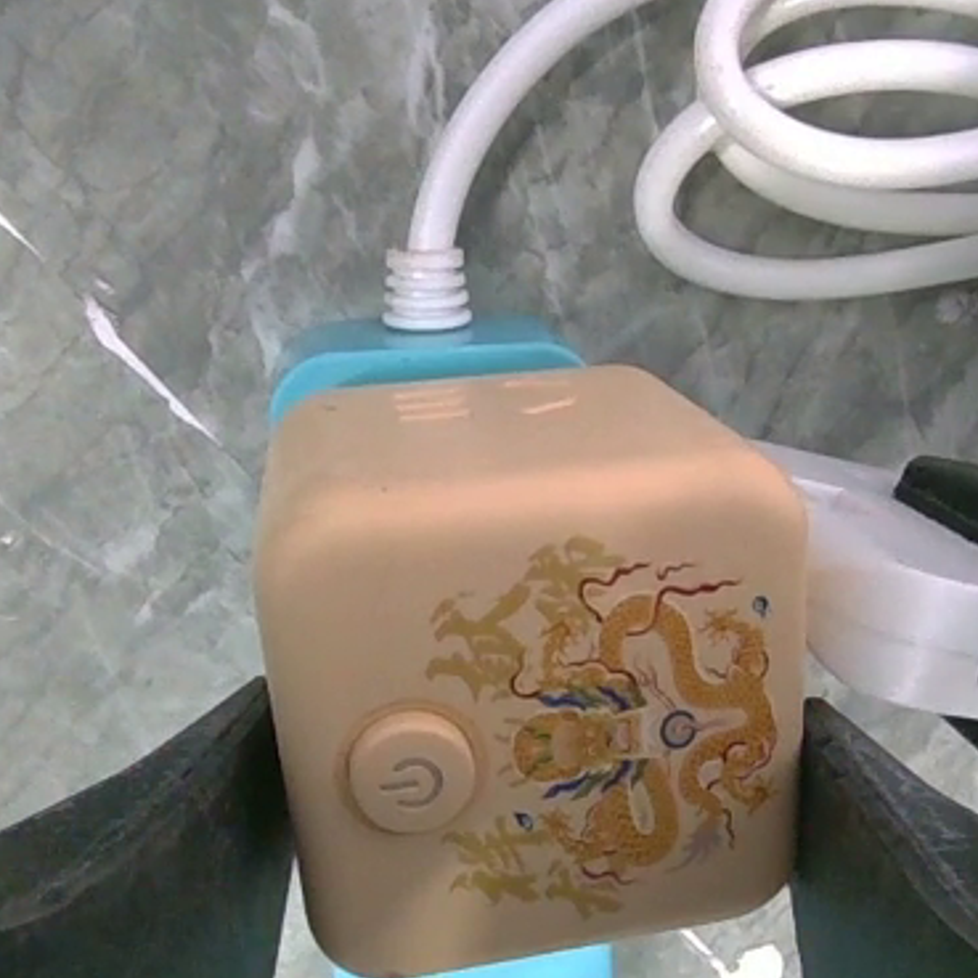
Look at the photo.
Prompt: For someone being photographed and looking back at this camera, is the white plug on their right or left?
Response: Left.

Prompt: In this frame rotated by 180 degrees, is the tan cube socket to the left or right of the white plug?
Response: Right.

